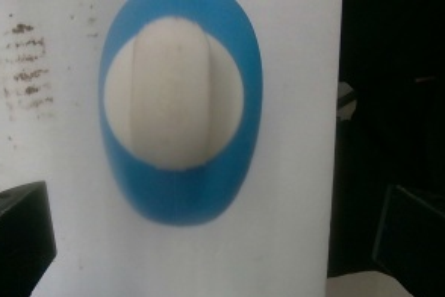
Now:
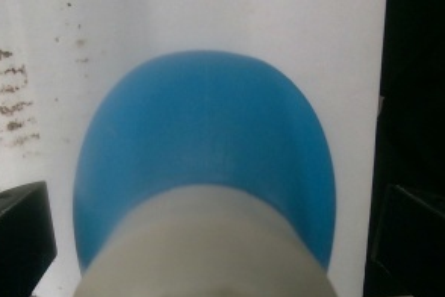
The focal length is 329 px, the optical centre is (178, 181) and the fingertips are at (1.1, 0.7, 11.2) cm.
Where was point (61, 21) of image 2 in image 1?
[76, 2]
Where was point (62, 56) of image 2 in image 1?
[76, 31]
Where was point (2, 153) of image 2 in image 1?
[19, 114]
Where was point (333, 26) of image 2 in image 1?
[300, 12]
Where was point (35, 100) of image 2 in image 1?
[51, 68]
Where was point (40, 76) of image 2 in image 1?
[56, 47]
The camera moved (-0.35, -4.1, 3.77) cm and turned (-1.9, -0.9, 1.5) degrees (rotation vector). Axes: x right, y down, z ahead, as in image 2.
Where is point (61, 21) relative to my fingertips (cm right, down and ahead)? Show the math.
In image 1: (76, 2)
Lens distortion: small
With the camera's turn undone = (76, 2) rotated by (1.9, 0.9, -1.5) degrees = (75, -9)
Parallax in y = -9 - 21 = -30 px
Pixels from centre = -9 - 181 = -190 px
Depth = (focal length × move down - pixels from centre × move ahead) / parallax = (329 × (-4.1) - (-190) × 3.77) / (-30) = (-1348.9 - (-716.3)) / (-30) = -632.6 / (-30) = 21.1 cm
Right of the camera = (x - centre x) × depth / focal length = (61 - 178) × 21.1 / 329 = -7.5 cm
Down from the camera = (y - centre y) × depth / focal length = (21 - 181) × 21.1 / 329 = -10.3 cm
From the fingertips = (right, down, depth) - fingertips = (-7.5, -10.3, 21.1) - (1.1, 0.7, 11.2) = (-8.6, -11.0, 9.9) cm
Between the fingers? no
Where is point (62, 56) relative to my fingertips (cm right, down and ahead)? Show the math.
In image 1: (76, 31)
Lens distortion: small
With the camera's turn undone = (76, 31) rotated by (1.9, 0.9, -1.5) degrees = (76, 21)
Parallax in y = 21 - 56 = -35 px
Pixels from centre = 21 - 181 = -160 px
Depth = (focal length × move down - pixels from centre × move ahead) / parallax = (329 × (-4.1) - (-160) × 3.77) / (-35) = (-1348.9 - (-603.2)) / (-35) = -745.7 / (-35) = 21.3 cm
Right of the camera = (x - centre x) × depth / focal length = (62 - 178) × 21.3 / 329 = -7.5 cm
Down from the camera = (y - centre y) × depth / focal length = (56 - 181) × 21.3 / 329 = -8.1 cm
From the fingertips = (right, down, depth) - fingertips = (-7.5, -8.1, 21.3) - (1.1, 0.7, 11.2) = (-8.6, -8.8, 10.1) cm
Between the fingers? no
